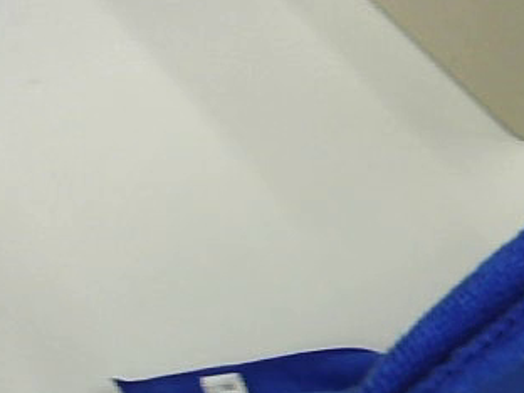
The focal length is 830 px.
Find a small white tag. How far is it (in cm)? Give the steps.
Location: (224, 392)
Edges: (204, 392), (247, 392)
Span in pixels = 247 − 204 = 43 px
True span ≈ 2.9 cm
Distance from the camera = focal length × true span ÷ span in pixels = 830 × 2.9 ÷ 43 = 56.0 cm
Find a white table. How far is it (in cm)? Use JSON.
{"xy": [9, 192], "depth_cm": 59.2}
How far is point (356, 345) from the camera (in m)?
0.599
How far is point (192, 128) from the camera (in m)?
0.664
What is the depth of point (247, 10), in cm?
74.8
